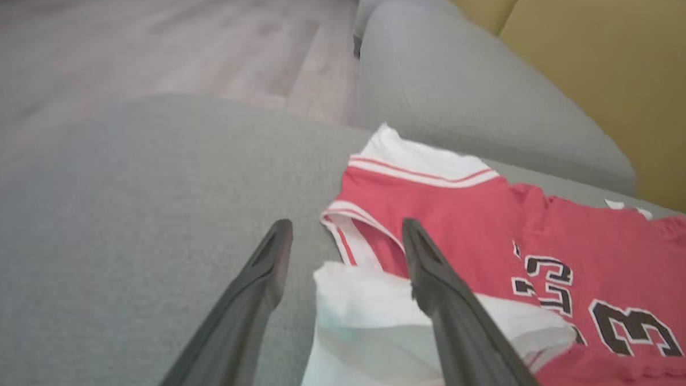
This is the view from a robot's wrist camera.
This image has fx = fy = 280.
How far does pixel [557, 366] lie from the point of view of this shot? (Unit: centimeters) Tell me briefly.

Along the camera's viewing axis, pixel [557, 366] is 14.4 centimeters out.

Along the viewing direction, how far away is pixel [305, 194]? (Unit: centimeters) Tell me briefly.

The range from the camera to pixel [305, 194] is 23.3 centimeters.

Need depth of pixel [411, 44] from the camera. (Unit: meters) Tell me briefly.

Pixel [411, 44] has a depth from the camera of 0.749 meters.

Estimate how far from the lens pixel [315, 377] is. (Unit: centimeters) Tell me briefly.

The depth of pixel [315, 377] is 13.0 centimeters.

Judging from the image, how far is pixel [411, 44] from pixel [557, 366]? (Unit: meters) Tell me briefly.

Between pixel [411, 44] and pixel [557, 366], the distance is 0.780 meters.

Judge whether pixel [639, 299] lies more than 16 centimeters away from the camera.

yep

